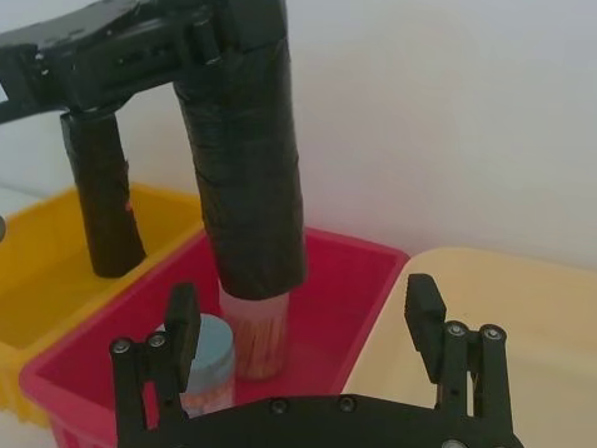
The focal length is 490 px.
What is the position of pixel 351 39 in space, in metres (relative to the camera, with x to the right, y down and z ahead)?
(0.043, -0.151, 0.397)

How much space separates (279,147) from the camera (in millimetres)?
204

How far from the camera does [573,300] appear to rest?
38.1 centimetres

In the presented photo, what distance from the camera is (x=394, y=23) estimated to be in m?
0.377

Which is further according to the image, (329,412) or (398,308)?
(398,308)

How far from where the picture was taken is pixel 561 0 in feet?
1.075

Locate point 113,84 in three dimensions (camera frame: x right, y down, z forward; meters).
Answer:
(-0.059, -0.045, 0.154)

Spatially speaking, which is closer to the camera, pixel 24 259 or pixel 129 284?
pixel 129 284

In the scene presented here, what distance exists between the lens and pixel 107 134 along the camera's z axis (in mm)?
413

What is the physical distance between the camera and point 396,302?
0.359 meters

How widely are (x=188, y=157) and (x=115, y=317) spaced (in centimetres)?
22.5

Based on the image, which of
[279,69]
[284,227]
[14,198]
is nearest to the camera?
[279,69]

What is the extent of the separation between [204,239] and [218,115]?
253 millimetres

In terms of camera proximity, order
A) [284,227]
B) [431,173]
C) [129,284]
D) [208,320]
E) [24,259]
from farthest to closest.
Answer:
[24,259] > [431,173] > [129,284] > [208,320] > [284,227]

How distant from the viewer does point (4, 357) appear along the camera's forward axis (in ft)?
0.974

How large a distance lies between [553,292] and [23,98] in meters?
0.377

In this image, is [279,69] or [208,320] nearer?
[279,69]

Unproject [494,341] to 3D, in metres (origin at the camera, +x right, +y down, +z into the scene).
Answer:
(0.059, 0.035, 0.152)

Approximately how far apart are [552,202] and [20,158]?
2.031ft

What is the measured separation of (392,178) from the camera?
439 millimetres

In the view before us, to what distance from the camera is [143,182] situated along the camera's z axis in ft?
1.829

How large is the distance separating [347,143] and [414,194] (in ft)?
0.247

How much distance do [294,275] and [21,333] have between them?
0.976 feet
